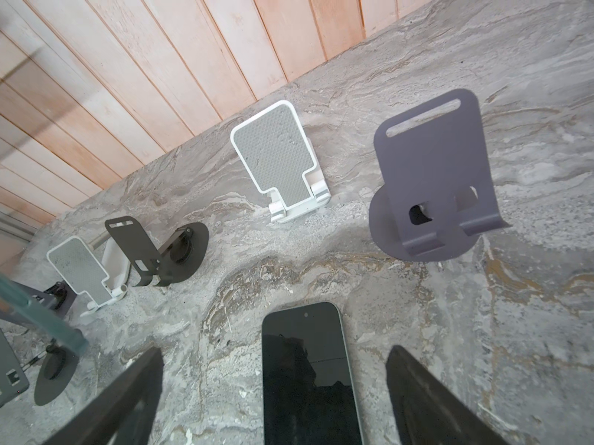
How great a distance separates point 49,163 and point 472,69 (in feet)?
2.47

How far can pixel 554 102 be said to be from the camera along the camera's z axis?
0.23m

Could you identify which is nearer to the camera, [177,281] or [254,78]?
[177,281]

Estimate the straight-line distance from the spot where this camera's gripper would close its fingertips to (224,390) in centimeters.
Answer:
16.1

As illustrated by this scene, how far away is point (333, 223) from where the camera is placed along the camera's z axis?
257 mm

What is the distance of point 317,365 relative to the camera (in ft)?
0.63

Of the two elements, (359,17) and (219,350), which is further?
(359,17)

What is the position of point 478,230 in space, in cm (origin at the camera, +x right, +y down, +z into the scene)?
(10.9, 0.4, 16.3)

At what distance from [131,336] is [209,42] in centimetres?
41.4

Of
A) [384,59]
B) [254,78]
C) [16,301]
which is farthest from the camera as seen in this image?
[254,78]

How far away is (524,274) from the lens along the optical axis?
0.595 ft

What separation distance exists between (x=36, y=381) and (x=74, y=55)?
18.17 inches

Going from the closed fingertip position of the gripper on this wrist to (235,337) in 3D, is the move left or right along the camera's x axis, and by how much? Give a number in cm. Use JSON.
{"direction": "left", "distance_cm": 4.9}

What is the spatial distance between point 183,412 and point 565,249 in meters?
0.31

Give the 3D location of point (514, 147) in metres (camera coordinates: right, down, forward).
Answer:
(0.180, -0.059, 0.226)

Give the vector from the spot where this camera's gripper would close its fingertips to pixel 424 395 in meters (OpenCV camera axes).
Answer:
(0.047, -0.001, -0.017)

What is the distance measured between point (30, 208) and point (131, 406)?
0.80 meters

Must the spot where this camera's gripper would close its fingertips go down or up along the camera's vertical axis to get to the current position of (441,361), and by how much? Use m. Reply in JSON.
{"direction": "down", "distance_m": 0.036}

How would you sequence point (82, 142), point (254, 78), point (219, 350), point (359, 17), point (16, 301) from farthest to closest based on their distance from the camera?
point (82, 142), point (254, 78), point (359, 17), point (219, 350), point (16, 301)

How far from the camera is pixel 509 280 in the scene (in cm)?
18.2

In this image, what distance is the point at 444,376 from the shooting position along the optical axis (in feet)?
0.56

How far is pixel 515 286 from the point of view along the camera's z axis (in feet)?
0.59

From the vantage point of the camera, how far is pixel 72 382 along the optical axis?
28.9 centimetres

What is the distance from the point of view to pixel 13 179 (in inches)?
19.72

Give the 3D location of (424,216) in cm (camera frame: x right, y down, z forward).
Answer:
(8.5, -0.4, 17.8)

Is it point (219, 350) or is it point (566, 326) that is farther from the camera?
point (219, 350)

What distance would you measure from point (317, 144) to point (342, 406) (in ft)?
0.85
